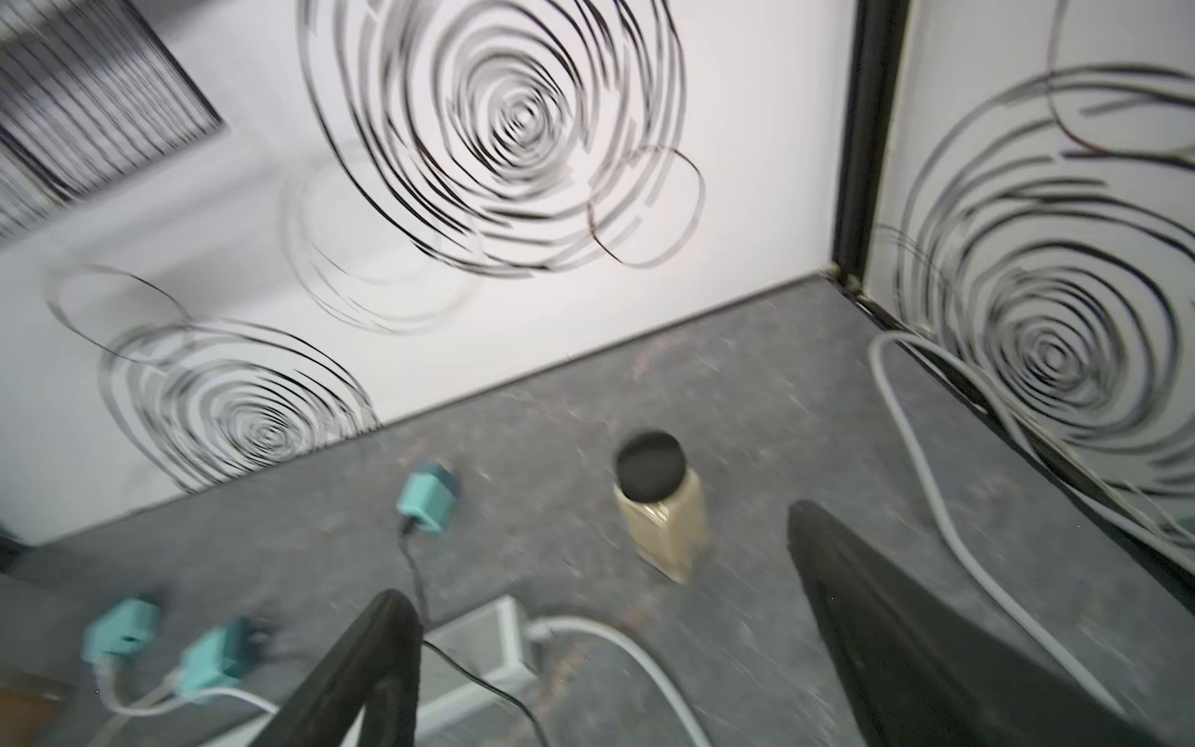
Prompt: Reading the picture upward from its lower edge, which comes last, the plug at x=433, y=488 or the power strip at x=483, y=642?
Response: the plug

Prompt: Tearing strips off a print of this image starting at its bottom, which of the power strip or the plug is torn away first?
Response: the power strip

